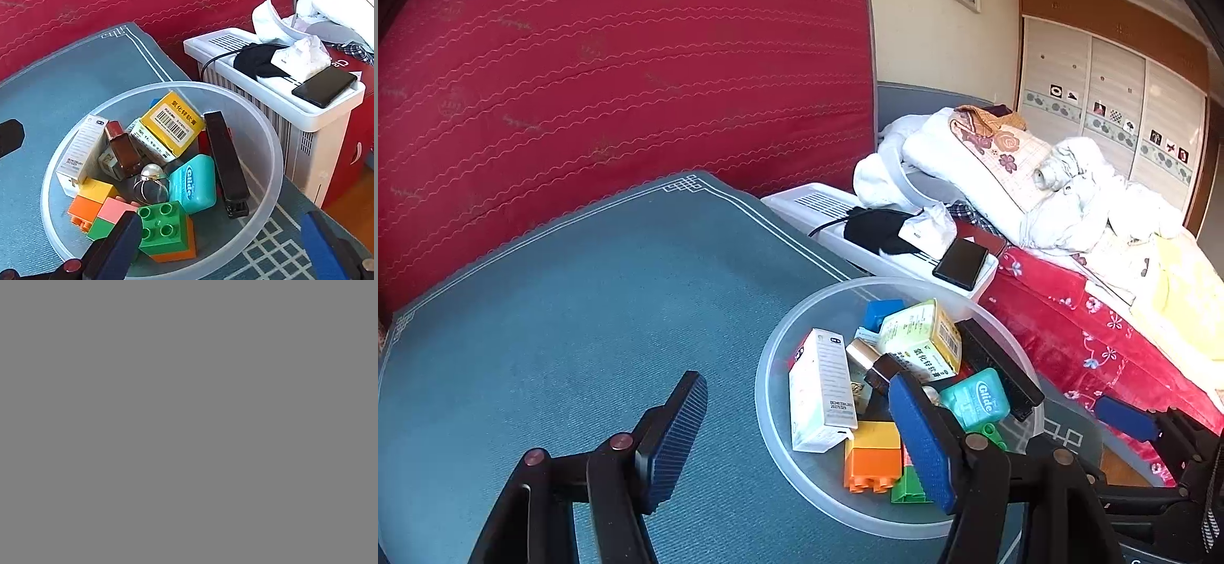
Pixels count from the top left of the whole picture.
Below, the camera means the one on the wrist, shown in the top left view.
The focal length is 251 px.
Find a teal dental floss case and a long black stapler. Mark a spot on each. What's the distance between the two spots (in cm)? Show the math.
Teal dental floss case: at (193, 183), depth ~ 17.9 cm
Long black stapler: at (227, 163), depth ~ 18.1 cm
Gap across the image ~ 2.8 cm
Depth gap = 18.1 - 17.9 = 0.2 cm
Straight-line distance = sqrt(gap across the image**2 + depth gap**2) = sqrt(2.8**2 + 0.2**2) = 2.8 cm
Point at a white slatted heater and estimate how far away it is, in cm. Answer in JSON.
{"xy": [307, 122], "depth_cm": 43.6}
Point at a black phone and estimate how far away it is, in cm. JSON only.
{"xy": [323, 85], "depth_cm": 47.2}
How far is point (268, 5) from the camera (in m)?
0.546
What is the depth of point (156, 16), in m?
0.734
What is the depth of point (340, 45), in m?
0.755
